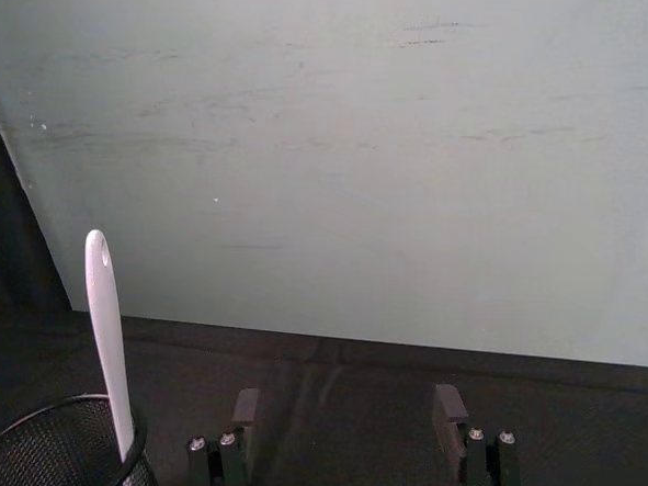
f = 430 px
Any idea how far the surface at (387, 368) is from the spoon at (110, 340)? Round it. Use a full sentence.
The 3D distance between the surface at (387, 368) and the spoon at (110, 340) comes to 11in.
i need the depth for the spoon at (110, 340)
Round it. Use a full sentence.
In camera coordinates, the spoon at (110, 340) has a depth of 7in.
Where along the depth axis is the surface at (329, 49), counting from the camera? Round it. Use a full sentence.
The range from the camera to the surface at (329, 49) is 24in.
Can you tell how far the surface at (170, 110) is from the camera? Round it. Use a full sentence.
The z-distance from the camera to the surface at (170, 110) is 28in.
Distance, the surface at (4, 153) to the surface at (512, 385)? Round it. Use a full sentence.
Measured in 3D, the distance from the surface at (4, 153) to the surface at (512, 385) is 36in.
Compute the depth of the surface at (387, 368) in camera coordinates. Round it. Use a full sentence.
From the viewpoint of this photo, the surface at (387, 368) is 16in away.
How far apart are the surface at (578, 7) and the surface at (170, 110) in real space, point to point? Round it. Use a full sentence.
Between the surface at (578, 7) and the surface at (170, 110), the distance is 24in.
